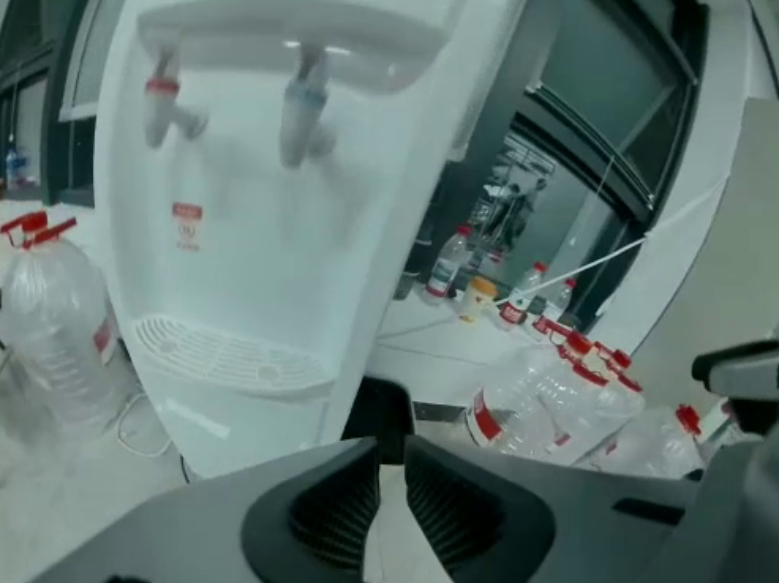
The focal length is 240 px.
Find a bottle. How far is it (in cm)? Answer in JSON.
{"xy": [454, 253], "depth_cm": 58.5}
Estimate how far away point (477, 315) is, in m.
0.629
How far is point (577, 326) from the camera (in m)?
1.046
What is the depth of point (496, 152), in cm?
57.7
